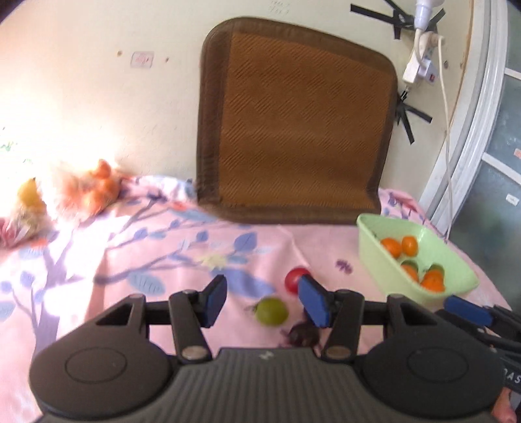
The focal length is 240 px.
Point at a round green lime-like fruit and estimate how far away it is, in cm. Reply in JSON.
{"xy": [271, 311], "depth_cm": 19.3}
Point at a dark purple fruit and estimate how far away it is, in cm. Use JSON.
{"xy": [301, 335], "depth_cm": 18.0}
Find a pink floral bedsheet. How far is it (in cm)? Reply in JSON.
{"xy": [97, 260], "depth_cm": 20.0}
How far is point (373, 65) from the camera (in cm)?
34.8
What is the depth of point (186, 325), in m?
0.071
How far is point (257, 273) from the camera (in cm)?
25.5
